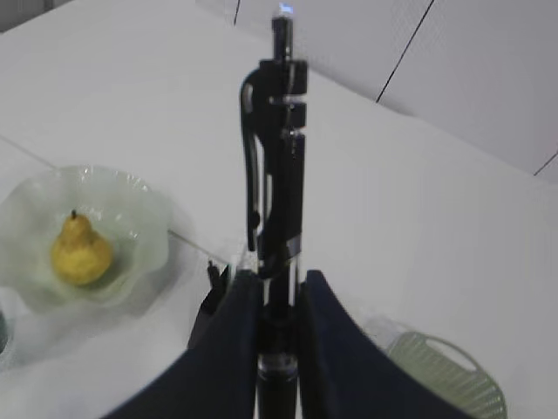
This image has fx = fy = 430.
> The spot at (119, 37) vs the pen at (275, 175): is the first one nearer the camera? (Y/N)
N.
